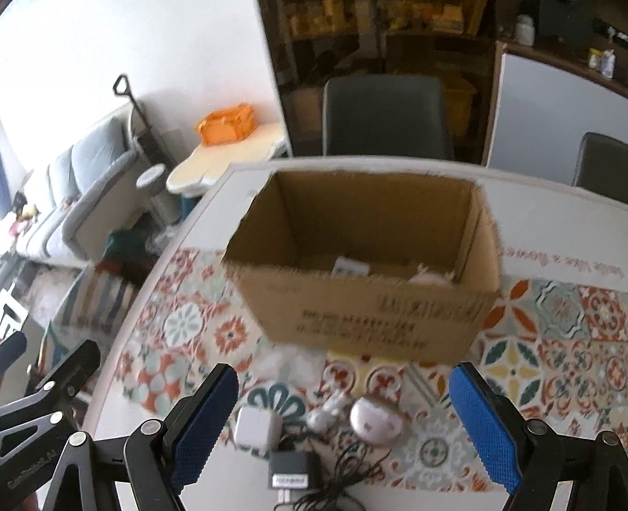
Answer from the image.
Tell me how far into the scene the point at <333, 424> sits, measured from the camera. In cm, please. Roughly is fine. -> About 28 cm
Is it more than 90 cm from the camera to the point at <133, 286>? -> No
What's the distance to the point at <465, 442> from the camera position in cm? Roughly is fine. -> About 23 cm
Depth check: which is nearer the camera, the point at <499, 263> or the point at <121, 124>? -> The point at <499, 263>
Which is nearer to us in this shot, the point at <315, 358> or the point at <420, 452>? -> The point at <420, 452>
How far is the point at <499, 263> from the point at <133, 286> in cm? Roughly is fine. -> About 63 cm
